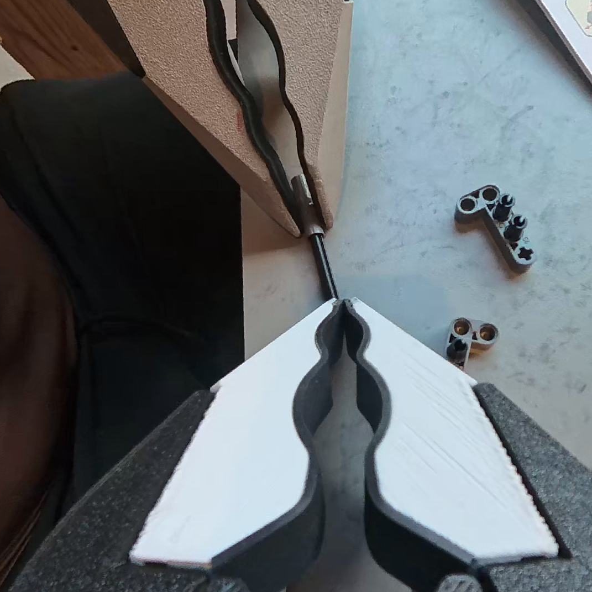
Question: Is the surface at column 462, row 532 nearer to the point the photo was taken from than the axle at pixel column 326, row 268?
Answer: yes

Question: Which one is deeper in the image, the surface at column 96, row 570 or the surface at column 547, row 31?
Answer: the surface at column 547, row 31

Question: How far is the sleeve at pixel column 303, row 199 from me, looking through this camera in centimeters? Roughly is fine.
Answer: 16 cm

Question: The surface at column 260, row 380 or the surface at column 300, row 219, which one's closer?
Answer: the surface at column 260, row 380

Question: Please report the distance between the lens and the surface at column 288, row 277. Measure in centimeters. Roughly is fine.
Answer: 16 cm

